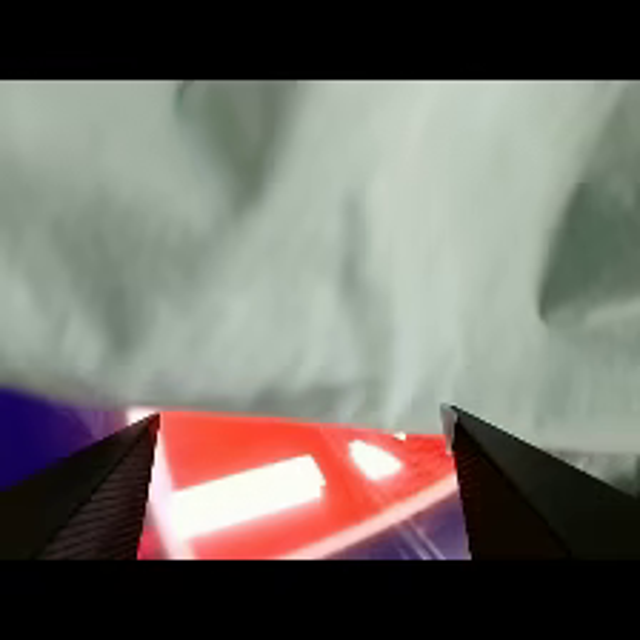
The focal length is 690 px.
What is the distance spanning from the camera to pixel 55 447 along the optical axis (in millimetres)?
190
